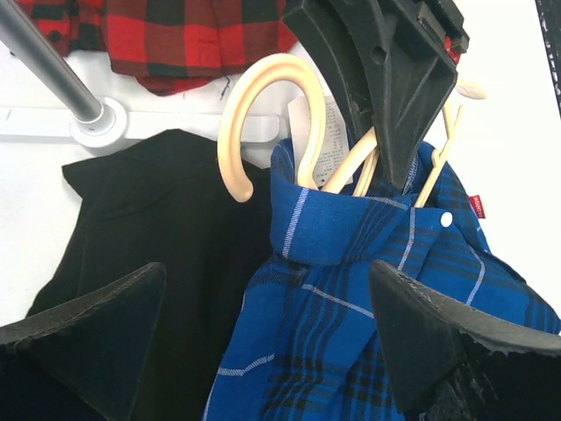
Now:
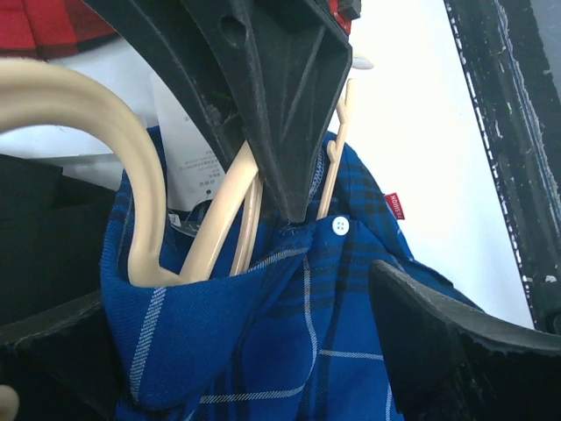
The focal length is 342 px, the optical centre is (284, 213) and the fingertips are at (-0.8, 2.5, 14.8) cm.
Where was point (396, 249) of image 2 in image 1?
[474, 241]
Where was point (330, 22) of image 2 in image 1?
[443, 54]
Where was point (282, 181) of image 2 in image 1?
[392, 155]
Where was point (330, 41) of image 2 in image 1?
[441, 67]
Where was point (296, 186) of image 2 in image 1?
[401, 161]
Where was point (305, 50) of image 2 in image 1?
[422, 71]
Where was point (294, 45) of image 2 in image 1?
[415, 68]
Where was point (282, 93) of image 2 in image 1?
[402, 98]
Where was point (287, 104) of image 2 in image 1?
[404, 105]
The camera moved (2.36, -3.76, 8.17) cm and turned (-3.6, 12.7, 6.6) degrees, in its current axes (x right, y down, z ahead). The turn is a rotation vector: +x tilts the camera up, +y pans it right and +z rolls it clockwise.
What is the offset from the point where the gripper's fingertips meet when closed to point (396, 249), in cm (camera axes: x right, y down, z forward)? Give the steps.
Same point in image 1: (474, 241)
Lens distortion: small
Without the rotation = (474, 241) rotated by (3.6, -12.7, -6.6) degrees = (385, 202)
Disparity in y = 202 − 249 = -47 px
Pixels from centre = 202 − 213 = -11 px
Depth = (focal length × move down − pixels from centre × move ahead) / disparity = (342 × (-3.76) − (-11) × 8.17) / (-47) = (-1285.92 − (-89.87)) / (-47) = -1196.05 / (-47) = 25.4 cm
Right of the camera = (x − centre x) × depth / focal length = (396 − 284) × 25.4 / 342 = 8.3 cm
Down from the camera = (y − centre y) × depth / focal length = (249 − 213) × 25.4 / 342 = 2.7 cm
From the fingertips = (right, down, depth) − fingertips = (8.3, 2.7, 25.4) − (-0.8, 2.5, 14.8) = (9.1, 0.2, 10.6) cm
Between the fingers? no
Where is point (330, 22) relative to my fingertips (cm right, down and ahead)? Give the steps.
Same point in image 1: (443, 54)
Lens distortion: too large to triangulate
Depth by eye ≈ 13.3 cm
Right of the camera = (x − centre x) × depth / focal length = (330 − 284) × 13.3 / 342 = 1.8 cm
Down from the camera = (y − centre y) × depth / focal length = (22 − 213) × 13.3 / 342 = -7.4 cm
From the fingertips = (right, down, depth) − fingertips = (1.8, -7.4, 13.3) − (-0.8, 2.5, 14.8) = (2.6, -9.9, -1.5) cm
Between the fingers? no
